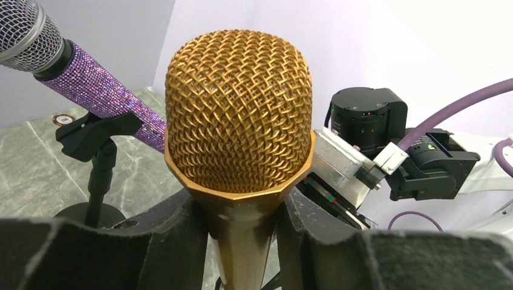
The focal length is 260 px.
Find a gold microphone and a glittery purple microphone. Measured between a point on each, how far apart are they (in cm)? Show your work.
Gold microphone: at (241, 136), depth: about 6.4 cm
Glittery purple microphone: at (38, 52), depth: about 17.7 cm
Offset in the image plane: about 15.9 cm
Depth offset = 17.7 - 6.4 = 11.3 cm
Straight-line distance = sqrt(offset in the image plane^2 + depth offset^2) = sqrt(15.9^2 + 11.3^2) = 19.5 cm
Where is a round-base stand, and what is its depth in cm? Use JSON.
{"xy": [111, 217], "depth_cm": 41.1}
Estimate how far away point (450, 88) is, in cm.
56.8
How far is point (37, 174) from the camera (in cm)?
42.5
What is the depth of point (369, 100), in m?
0.252
